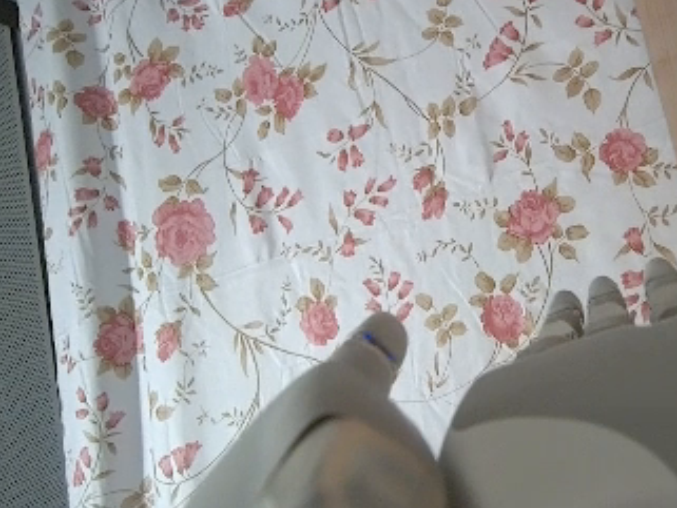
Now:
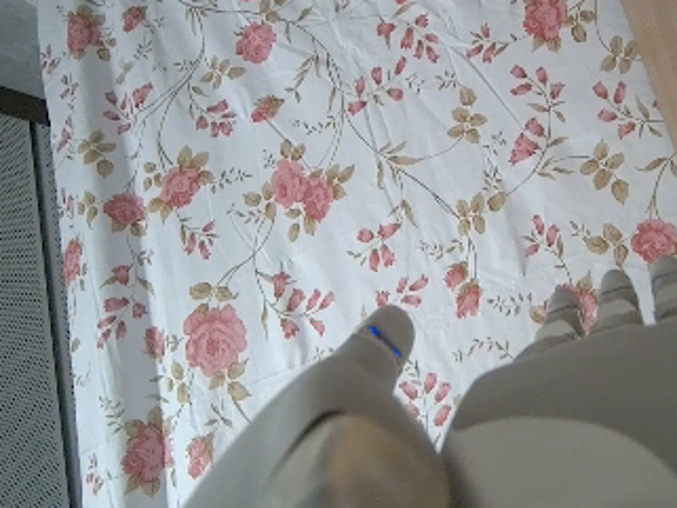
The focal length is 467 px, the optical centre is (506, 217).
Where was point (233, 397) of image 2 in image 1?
[201, 287]
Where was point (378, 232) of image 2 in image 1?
[348, 133]
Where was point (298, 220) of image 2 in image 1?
[268, 117]
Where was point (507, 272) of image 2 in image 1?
[474, 177]
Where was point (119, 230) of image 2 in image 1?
[89, 122]
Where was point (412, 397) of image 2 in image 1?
[376, 294]
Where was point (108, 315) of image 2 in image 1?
[79, 204]
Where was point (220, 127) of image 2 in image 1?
[191, 20]
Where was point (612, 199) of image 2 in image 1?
[584, 107]
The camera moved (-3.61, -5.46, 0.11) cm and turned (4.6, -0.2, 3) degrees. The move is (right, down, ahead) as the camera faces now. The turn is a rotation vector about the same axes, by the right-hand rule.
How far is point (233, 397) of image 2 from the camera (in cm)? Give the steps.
Same point in image 1: (201, 287)
Lens distortion: small, but non-square pixels can throw off triangulation
Depth by eye ≈ 56.1 cm
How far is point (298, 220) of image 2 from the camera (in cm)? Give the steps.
Same point in image 1: (268, 117)
Lens distortion: small, but non-square pixels can throw off triangulation
Depth by eye ≈ 59.0 cm
